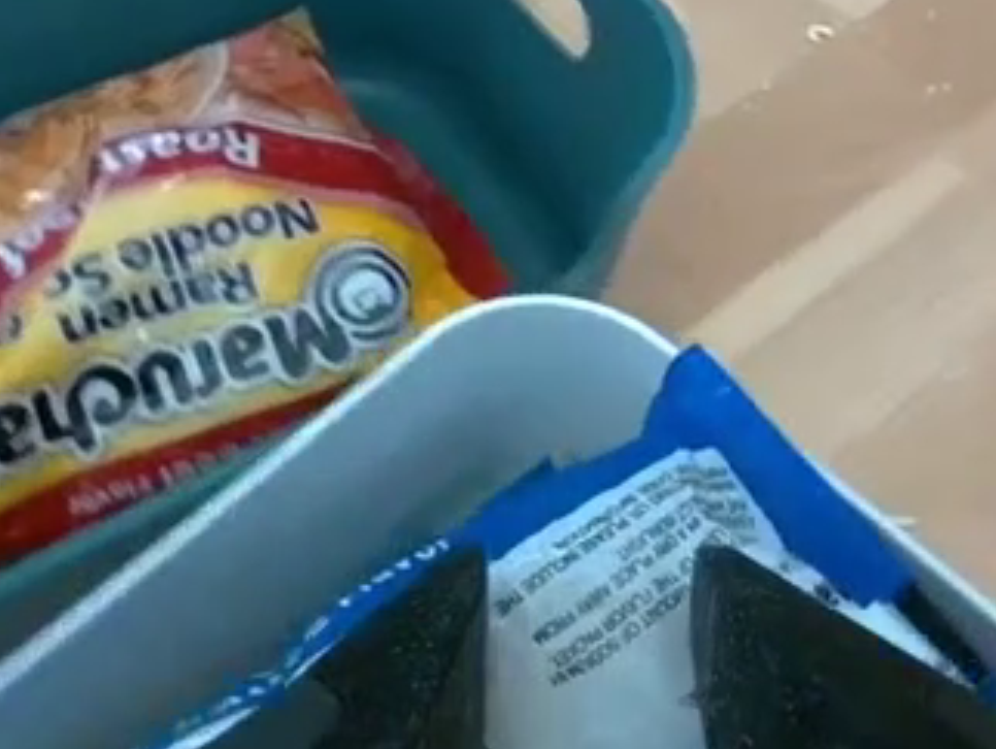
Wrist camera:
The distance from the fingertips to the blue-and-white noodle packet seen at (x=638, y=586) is 0.6 centimeters.
